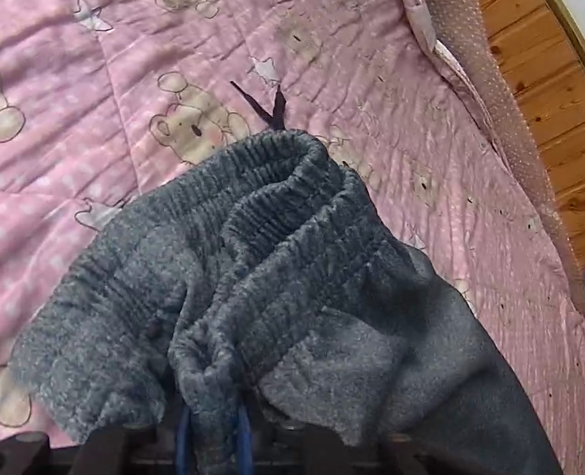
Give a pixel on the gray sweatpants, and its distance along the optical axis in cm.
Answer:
[274, 294], 14.6 cm

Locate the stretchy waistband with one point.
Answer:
(294, 177)

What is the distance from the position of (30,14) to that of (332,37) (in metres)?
0.301

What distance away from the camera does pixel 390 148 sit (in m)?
0.411

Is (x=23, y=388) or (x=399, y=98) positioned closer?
(x=23, y=388)

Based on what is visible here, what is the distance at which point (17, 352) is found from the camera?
0.420ft

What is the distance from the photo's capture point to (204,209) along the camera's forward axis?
0.159 metres

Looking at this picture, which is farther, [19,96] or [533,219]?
[533,219]

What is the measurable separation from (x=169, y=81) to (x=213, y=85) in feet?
0.101

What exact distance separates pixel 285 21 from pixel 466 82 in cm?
34.0

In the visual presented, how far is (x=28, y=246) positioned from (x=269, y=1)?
0.305 metres

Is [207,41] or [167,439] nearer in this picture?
[167,439]

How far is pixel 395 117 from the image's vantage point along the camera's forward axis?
45.3cm

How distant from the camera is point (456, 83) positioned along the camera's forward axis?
2.021 feet

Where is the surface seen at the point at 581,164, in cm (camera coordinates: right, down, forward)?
(45.5, -12.4, 66.1)

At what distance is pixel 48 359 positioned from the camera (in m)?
0.126

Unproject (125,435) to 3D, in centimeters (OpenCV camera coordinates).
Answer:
(-3.3, 4.0, 8.8)

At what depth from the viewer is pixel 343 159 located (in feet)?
1.104

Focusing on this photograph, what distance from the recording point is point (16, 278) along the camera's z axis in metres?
0.142

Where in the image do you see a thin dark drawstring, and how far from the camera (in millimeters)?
(277, 113), 299 millimeters
